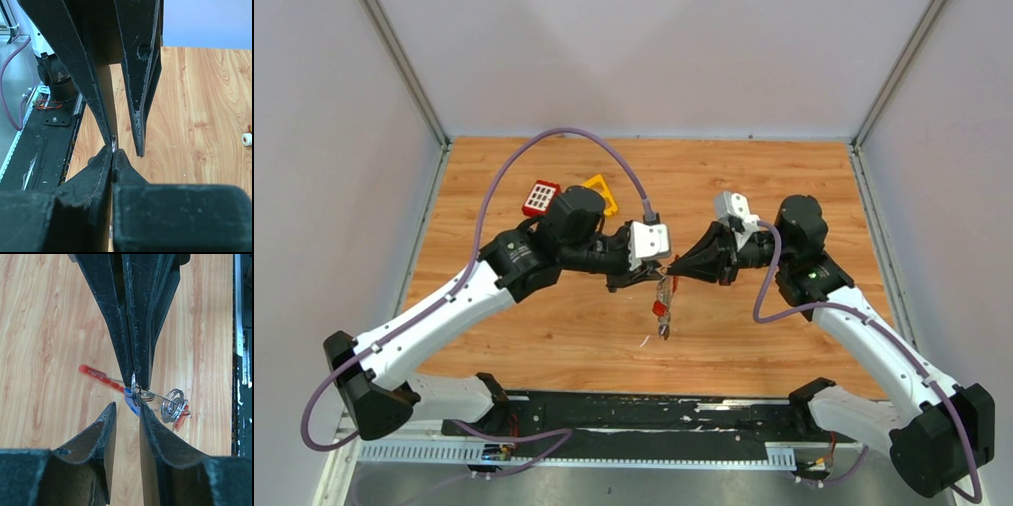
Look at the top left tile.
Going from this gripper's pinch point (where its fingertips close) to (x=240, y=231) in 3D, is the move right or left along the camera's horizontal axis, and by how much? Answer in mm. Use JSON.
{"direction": "right", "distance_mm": 23}

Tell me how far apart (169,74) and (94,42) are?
53.2cm

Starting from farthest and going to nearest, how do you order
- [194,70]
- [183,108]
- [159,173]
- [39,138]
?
[194,70] > [183,108] > [39,138] > [159,173]

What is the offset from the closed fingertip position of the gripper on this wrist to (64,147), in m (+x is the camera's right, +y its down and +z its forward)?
(-0.128, 0.031, 0.346)

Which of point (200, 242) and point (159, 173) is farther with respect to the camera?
point (159, 173)

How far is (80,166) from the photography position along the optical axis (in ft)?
1.53

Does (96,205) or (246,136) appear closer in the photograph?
(96,205)

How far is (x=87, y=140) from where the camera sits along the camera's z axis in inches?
20.05

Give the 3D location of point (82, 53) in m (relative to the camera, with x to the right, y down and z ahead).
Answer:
(-0.024, -0.040, 0.124)

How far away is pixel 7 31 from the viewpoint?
79.8 centimetres

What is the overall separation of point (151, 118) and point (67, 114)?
203 millimetres

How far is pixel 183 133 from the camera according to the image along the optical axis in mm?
518

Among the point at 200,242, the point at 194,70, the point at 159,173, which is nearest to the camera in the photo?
the point at 200,242

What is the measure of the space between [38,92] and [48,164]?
8.88 inches

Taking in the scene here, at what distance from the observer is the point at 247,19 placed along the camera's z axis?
0.69 meters

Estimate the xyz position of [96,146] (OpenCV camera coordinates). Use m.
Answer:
(-0.066, 0.045, 0.498)

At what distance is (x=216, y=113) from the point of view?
0.55m

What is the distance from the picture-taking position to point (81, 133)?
1.703 feet

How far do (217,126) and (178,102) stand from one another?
0.363 ft

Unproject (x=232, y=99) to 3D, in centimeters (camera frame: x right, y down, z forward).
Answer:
(27.4, -7.0, 58.3)

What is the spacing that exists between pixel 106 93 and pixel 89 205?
106mm

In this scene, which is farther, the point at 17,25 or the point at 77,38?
the point at 17,25

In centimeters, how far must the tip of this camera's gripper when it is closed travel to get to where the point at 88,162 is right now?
33.0

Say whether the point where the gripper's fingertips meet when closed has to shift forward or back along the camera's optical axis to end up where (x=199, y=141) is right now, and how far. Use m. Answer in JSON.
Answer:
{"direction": "forward", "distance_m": 0.355}

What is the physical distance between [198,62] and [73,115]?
16.00 inches

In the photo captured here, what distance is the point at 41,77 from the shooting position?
49.5cm

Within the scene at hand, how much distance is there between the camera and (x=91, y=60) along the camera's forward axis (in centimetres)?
12.7
